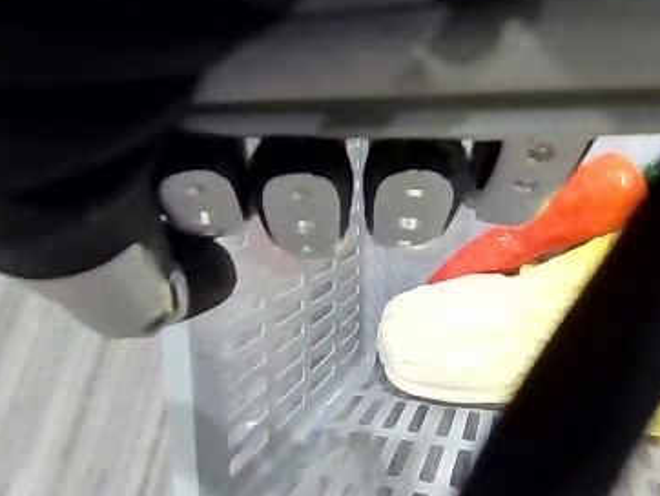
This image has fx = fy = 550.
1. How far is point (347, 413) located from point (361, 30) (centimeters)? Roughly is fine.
28
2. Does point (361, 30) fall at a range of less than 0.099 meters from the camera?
yes
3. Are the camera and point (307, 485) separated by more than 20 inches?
no
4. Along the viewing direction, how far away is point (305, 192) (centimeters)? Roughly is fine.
9
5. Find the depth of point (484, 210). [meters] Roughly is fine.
0.10
